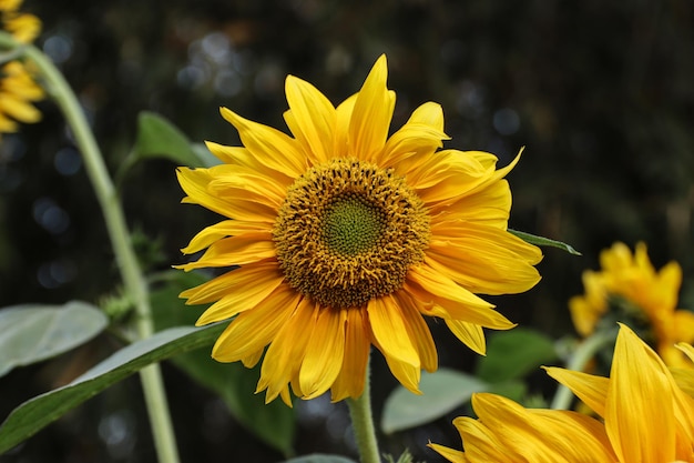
Estimate the real-world distance between the sunflower center at 349,232 and the green center disc at 351,225. I need it in centimeters. Format: JSON
Answer:
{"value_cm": 0.4}
How much distance separates the camera from the yellow petal at 485,259 in centimeters? Format: JSON
Answer:
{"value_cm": 53.0}
What is the distance between the camera and the sunflower petal at 371,113 in centimeters? Format: JSON
Answer:
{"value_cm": 54.3}
What's the range from the camera to the sunflower center at 349,232 in centimeters? Format: JSON
Answer:
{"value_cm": 56.2}
the depth at the green center disc at 351,225 in centimeters? Format: JSON
Answer:
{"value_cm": 56.5}
